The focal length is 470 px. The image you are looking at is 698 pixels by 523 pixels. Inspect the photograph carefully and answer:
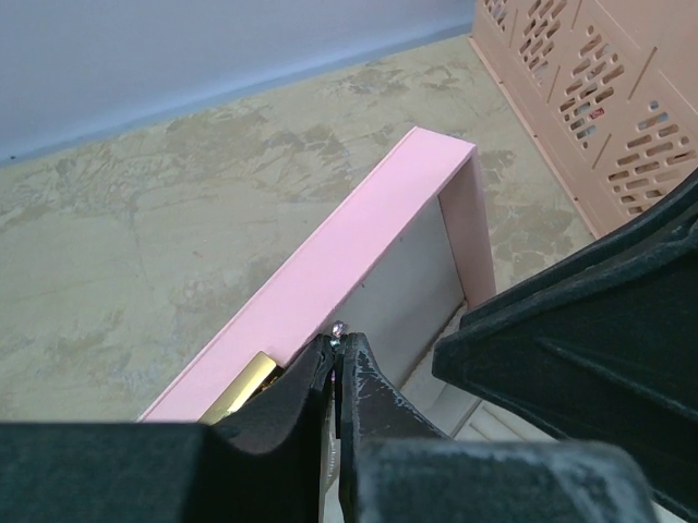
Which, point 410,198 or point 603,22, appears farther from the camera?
point 603,22

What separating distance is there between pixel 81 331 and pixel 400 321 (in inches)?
13.34

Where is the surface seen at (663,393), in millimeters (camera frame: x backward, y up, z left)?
(-104, -31, -73)

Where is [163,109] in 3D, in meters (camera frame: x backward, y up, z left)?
(-0.547, 0.175, 0.213)

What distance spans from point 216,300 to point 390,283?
0.880ft

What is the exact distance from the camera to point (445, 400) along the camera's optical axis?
0.892 feet

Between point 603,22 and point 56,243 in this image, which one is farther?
point 56,243

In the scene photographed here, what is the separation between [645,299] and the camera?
0.342 feet

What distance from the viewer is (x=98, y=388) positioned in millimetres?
395

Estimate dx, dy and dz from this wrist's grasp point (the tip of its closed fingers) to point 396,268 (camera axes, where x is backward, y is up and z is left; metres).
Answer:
(-0.039, 0.024, -0.021)

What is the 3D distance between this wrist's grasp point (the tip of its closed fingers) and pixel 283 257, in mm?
290

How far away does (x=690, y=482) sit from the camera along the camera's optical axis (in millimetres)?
104

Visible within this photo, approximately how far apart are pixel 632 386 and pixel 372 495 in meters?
0.102

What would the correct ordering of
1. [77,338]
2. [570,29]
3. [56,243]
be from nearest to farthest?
[570,29] → [77,338] → [56,243]

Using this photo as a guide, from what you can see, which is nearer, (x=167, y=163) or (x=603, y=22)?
(x=603, y=22)

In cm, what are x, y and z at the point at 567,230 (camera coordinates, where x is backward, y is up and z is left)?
(-40.7, 2.7, -19.4)

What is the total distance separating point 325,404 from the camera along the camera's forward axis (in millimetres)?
91

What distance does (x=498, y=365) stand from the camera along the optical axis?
0.131 m

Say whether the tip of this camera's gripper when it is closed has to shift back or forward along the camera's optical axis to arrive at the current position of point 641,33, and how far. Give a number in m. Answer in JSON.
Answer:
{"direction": "forward", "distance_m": 0.136}

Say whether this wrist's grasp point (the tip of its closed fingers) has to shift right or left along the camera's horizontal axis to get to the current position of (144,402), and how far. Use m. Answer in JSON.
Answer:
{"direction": "left", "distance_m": 0.164}

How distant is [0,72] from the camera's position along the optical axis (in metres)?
0.476

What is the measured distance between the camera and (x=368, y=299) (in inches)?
7.15

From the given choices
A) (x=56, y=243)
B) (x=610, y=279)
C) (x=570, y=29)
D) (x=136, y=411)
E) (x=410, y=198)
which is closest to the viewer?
(x=610, y=279)

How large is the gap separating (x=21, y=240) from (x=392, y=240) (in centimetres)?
47.5

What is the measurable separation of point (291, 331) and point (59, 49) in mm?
483

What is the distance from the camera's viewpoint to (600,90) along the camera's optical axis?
1.113 feet
